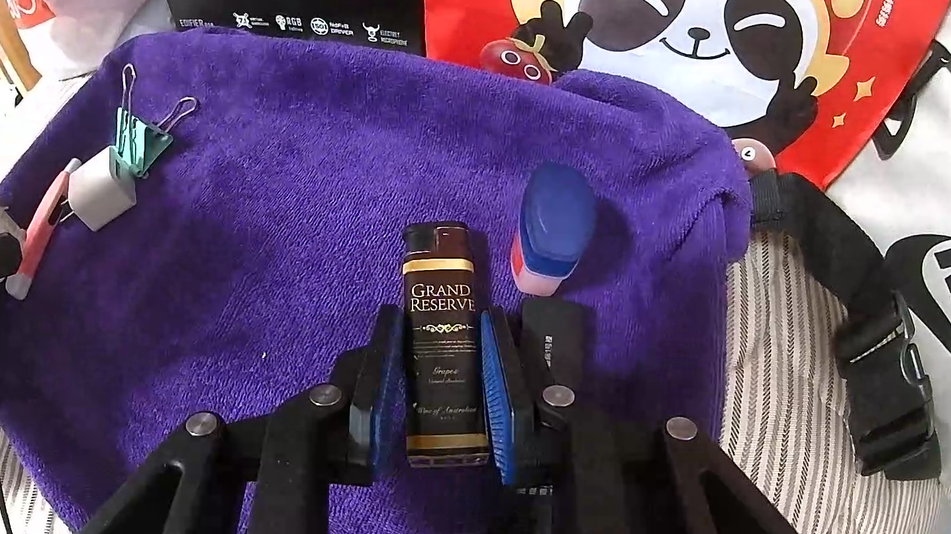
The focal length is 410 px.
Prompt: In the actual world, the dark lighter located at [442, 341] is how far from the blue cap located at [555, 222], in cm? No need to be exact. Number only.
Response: 5

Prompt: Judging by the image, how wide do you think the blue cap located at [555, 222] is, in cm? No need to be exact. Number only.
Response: 2

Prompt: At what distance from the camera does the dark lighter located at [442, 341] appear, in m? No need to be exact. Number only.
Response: 0.12

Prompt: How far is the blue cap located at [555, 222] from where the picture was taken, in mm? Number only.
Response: 111

